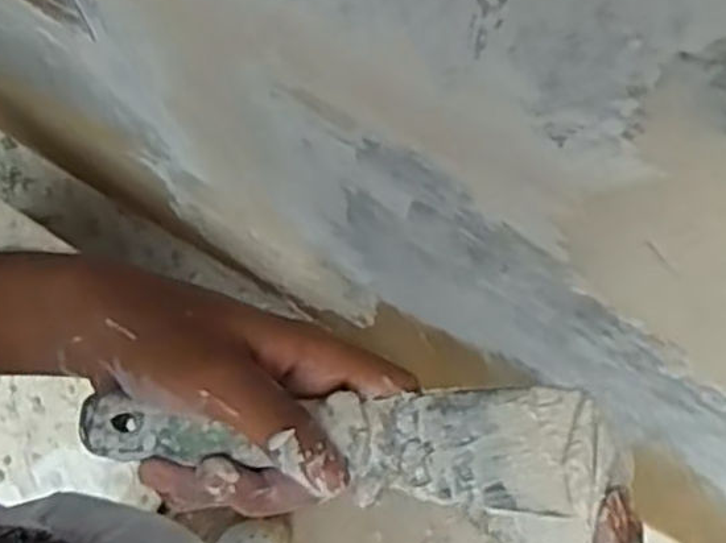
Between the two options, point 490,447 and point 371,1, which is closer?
point 490,447

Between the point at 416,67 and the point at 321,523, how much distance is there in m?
1.115

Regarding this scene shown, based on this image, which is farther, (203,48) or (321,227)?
(321,227)

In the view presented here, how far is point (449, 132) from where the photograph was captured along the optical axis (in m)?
0.649

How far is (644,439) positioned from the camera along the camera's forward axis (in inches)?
41.46

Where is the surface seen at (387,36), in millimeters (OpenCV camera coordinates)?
(15, -148, 571)

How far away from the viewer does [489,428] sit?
1.128ft

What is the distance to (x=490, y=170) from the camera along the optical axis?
66.4cm

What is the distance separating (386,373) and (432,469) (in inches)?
1.56

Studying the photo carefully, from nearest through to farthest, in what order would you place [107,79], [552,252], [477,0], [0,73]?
[477,0] → [552,252] → [107,79] → [0,73]

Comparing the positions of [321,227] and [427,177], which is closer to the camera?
[427,177]

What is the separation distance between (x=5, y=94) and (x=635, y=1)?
120.2 cm

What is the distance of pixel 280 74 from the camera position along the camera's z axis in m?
0.723

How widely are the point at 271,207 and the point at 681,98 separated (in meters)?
0.682

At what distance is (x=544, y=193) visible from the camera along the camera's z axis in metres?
0.644

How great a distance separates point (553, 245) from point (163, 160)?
2.074ft

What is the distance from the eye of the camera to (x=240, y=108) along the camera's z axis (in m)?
0.854

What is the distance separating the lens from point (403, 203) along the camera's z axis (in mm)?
821

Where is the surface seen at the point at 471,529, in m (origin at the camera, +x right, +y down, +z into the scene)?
(0.185, 0.439, 1.558)

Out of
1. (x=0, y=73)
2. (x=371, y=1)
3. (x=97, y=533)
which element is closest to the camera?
(x=371, y=1)

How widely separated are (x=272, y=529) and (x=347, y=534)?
128 millimetres

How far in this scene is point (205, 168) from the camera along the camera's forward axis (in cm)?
110.3

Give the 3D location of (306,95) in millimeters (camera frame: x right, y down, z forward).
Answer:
(-45, -141, 730)
